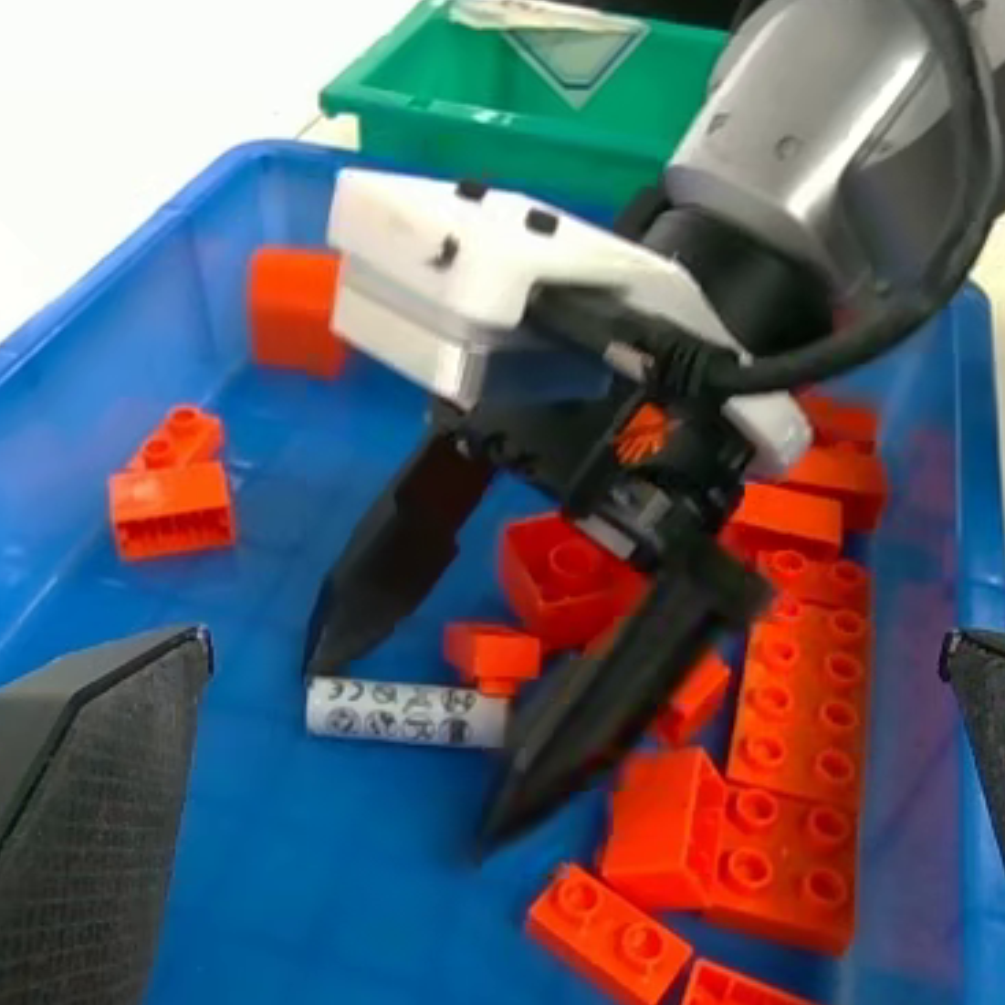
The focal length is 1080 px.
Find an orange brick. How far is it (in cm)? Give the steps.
Pixel: (581, 921)
Edges: (545, 893), (670, 986)
Size in pixels = sqrt((670 - 545)^2 + (986 - 893)^2) = 156 px
Physical size: about 3.0 cm
Distance from the camera = focal length * physical size / size in pixels = 1080 * 3.0 / 156 = 20.8 cm
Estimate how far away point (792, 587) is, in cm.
28.0
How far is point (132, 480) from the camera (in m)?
0.294
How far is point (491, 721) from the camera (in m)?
0.251
